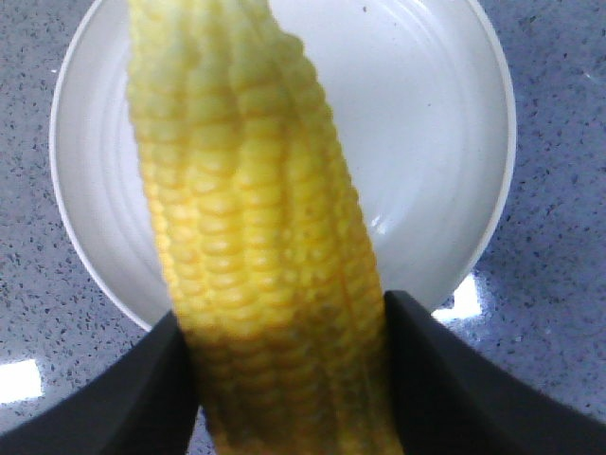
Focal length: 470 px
Give me the range from the camera to the spot at pixel (284, 47). No need to be exact.
Answer: around 87 millimeters
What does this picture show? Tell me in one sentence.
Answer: A yellow ear of corn is held by a dark gripper above a round white plate on a speckled surface.
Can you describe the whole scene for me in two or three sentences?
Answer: A yellow corn cob fills the middle of the view, running from the top down to the bottom edge between two dark, blurry gripper fingers. Behind it is a round white plate resting on a dark, speckled countertop. Two bright white patches show on the countertop, one near the left edge and one to the right of the corn.
What distance separates the spot at pixel (229, 327) from the camera? No need to be exact.
Answer: around 91 millimeters
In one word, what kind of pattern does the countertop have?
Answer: Speckled
